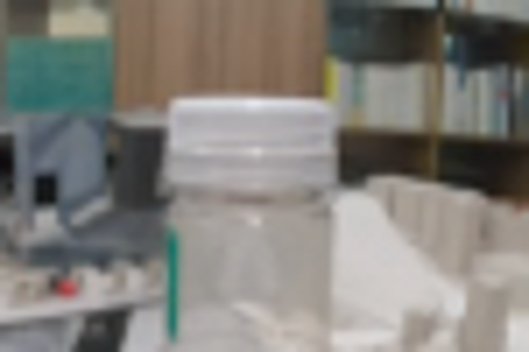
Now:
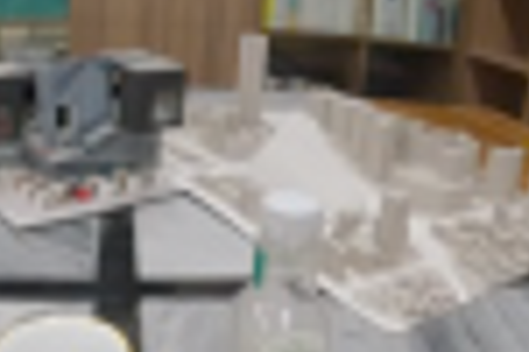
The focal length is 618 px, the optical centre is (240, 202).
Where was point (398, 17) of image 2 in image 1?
[469, 109]
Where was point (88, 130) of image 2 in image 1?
[76, 206]
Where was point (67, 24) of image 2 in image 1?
hidden
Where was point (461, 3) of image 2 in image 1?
out of view
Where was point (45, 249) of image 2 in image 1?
out of view
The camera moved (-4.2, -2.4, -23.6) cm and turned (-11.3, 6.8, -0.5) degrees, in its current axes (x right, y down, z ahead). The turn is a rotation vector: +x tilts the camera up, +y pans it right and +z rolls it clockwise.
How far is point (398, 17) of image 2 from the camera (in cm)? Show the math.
Match in image 1: (469, 109)
Lens distortion: too large to triangulate
Depth ≈ 259.0 cm
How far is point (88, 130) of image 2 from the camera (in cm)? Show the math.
Match in image 1: (76, 206)
Lens distortion: small
With the camera's turn undone = (76, 206) rotated by (11.3, -6.8, 0.5) degrees = (-9, 78)
Disparity in x = -9 - 88 = -97 px
Pixels from centre = -9 - 240 = -249 px
Depth = (focal length × move right - pixels from centre × move ahead) / disparity = (618 × (-4.2) - (-249) × (-23.6)) / (-97) = (-2595.6 - 5876.4) / (-97) = -8472 / (-97) = 87.3 cm
